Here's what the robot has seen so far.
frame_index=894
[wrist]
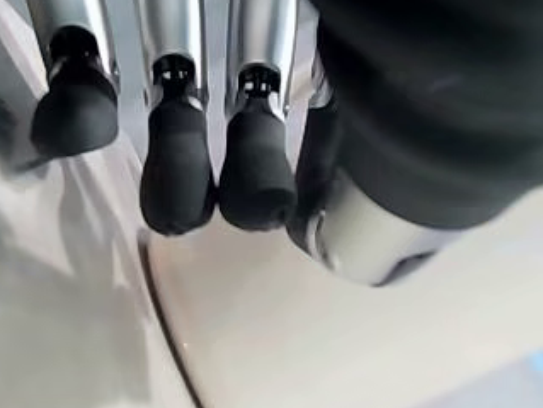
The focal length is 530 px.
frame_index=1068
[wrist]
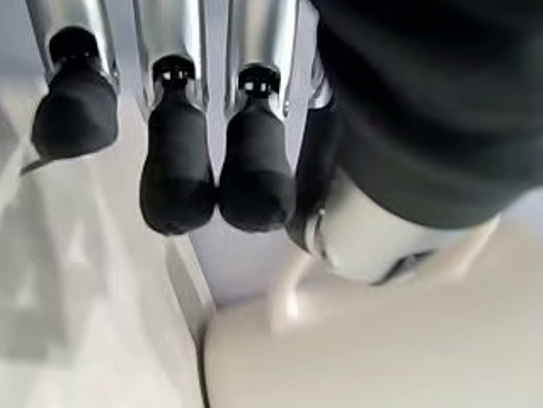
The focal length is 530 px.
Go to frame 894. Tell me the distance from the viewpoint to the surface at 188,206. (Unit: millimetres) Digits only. 132
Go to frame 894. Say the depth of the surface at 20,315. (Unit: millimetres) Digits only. 103
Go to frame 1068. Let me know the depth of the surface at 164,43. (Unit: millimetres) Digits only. 137
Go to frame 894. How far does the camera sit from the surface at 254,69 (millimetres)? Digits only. 143
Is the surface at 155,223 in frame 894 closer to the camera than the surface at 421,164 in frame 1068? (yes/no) no
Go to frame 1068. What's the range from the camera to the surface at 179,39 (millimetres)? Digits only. 138
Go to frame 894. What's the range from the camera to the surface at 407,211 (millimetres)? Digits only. 92
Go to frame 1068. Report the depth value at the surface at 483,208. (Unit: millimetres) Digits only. 91
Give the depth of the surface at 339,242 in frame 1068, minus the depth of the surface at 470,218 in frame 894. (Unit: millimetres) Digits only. 35
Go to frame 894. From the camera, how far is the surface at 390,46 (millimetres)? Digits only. 65
